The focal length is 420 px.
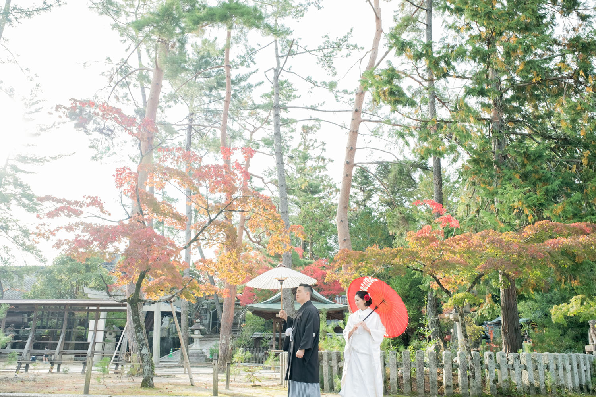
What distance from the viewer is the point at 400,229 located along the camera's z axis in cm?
1316

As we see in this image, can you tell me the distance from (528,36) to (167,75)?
10.5 metres

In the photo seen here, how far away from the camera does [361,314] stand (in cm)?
550

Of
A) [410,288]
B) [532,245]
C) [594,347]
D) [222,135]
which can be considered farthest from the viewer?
[410,288]

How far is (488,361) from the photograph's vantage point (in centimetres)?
797

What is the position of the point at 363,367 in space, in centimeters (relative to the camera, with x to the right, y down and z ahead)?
(84, 215, 539)

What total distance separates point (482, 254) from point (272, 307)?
896 cm

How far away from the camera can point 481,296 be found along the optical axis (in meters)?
13.0

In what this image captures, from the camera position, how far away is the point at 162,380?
420 inches

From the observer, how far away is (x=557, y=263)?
28.5ft

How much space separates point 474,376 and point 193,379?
631 cm

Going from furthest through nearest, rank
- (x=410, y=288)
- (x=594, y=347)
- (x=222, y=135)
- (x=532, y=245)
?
(x=410, y=288)
(x=222, y=135)
(x=594, y=347)
(x=532, y=245)

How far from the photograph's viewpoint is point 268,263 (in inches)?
765

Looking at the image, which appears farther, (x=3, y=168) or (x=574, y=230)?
(x=3, y=168)

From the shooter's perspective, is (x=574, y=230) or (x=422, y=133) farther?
(x=422, y=133)

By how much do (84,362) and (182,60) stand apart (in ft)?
31.3

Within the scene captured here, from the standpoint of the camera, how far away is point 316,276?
19.5 m

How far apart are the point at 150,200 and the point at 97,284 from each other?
14351 millimetres

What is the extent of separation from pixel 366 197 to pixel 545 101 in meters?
12.9

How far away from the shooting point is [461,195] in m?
12.0

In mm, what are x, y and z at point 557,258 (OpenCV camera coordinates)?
(4688, 1081, 7660)

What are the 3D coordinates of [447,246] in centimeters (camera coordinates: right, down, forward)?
(284, 91, 803)
